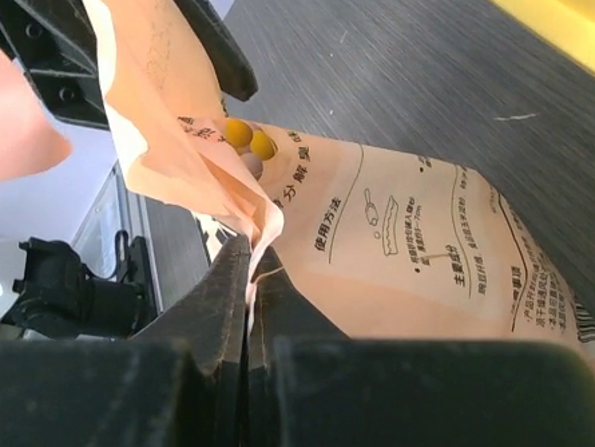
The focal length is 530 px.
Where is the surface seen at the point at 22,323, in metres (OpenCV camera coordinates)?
(-0.266, 0.096, 0.492)

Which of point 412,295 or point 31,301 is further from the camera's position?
point 31,301

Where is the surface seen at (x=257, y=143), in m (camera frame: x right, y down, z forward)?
(-0.013, -0.026, 0.171)

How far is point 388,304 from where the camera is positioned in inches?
6.26

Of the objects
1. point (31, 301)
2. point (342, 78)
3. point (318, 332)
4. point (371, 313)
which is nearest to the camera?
point (318, 332)

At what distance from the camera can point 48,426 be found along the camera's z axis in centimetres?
3.1

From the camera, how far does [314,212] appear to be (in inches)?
6.63

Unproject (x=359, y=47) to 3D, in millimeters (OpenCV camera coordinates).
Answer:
(48, -139, 409)

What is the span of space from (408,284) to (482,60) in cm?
20.3

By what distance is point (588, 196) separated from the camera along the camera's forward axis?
0.819ft

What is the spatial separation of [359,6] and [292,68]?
0.09 metres

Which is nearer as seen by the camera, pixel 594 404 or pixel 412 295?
pixel 594 404

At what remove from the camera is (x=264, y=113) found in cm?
49.8

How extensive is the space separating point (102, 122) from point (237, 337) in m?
0.17

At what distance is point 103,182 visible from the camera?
832 millimetres

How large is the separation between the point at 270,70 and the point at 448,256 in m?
0.37

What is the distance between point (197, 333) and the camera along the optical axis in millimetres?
83

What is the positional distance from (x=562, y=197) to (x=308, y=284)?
0.546ft

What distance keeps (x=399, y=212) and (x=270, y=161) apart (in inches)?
1.90

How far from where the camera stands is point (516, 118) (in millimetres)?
288

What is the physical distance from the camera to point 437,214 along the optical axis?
195 mm

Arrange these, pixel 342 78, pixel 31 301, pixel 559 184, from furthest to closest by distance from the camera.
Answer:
pixel 31 301, pixel 342 78, pixel 559 184

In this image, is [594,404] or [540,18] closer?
[594,404]
